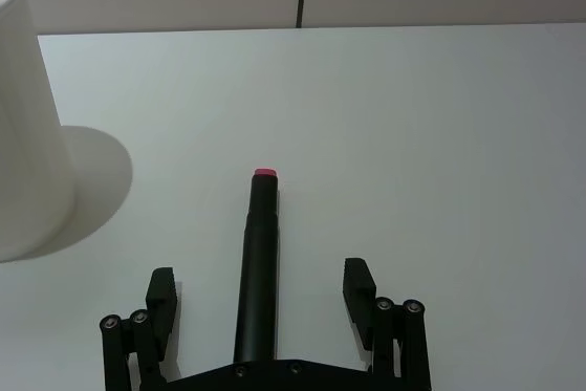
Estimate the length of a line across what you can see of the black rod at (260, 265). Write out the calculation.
Physical span ≈ 1.4 cm
Endpoints: (243, 265), (276, 266)
Span in pixels = √((276 − 243)² + (266 − 265)²) = 33 px
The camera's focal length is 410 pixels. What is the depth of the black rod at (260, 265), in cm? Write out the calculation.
Depth = focal length × physical span / span in pixels = 410 × 1.4 / 33 = 17.4 cm
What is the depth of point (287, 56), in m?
0.310
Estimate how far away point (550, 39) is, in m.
0.315
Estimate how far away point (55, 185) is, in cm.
18.8
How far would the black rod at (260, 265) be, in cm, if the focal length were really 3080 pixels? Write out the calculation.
Depth = focal length × physical span / span in pixels = 3080 × 1.4 / 33 = 130.7 cm
